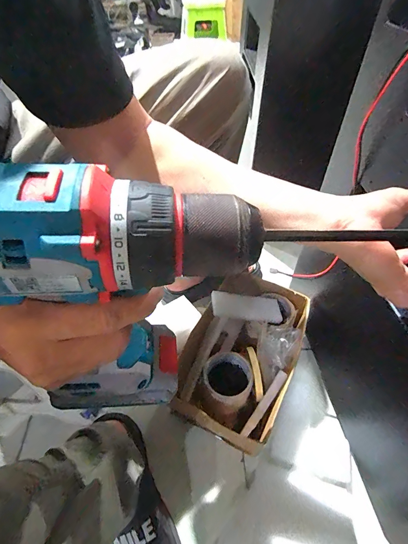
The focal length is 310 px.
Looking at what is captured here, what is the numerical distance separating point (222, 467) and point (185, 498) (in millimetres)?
77

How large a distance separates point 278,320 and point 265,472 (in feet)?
0.854

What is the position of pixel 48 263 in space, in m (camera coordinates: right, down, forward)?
(-0.064, -0.004, 0.126)

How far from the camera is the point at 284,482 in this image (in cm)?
48.3

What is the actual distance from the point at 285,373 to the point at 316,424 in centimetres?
13.0

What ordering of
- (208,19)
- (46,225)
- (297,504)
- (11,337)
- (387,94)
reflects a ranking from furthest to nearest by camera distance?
(208,19) > (297,504) > (387,94) > (11,337) > (46,225)

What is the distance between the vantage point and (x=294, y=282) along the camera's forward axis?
0.704 metres

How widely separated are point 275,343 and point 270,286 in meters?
0.143

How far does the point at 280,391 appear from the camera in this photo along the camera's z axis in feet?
1.722

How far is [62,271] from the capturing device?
0.422ft

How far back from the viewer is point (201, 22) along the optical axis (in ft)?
7.089

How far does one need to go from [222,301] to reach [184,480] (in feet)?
1.039

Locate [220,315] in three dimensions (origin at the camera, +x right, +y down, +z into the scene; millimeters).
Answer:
(31, 83, 591)

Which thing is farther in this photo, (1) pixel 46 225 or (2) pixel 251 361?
(2) pixel 251 361

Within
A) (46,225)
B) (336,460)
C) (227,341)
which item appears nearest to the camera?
(46,225)

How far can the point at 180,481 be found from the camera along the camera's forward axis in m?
0.524

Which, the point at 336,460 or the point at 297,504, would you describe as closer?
the point at 297,504

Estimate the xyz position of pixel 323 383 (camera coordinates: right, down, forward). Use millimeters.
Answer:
(243, 227, 627)

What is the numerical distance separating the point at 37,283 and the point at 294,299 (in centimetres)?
57.4

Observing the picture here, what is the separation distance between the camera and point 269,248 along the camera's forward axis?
0.894m

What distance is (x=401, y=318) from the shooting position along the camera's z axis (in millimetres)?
390

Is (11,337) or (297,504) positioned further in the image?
(297,504)

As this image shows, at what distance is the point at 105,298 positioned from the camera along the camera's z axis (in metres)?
0.152
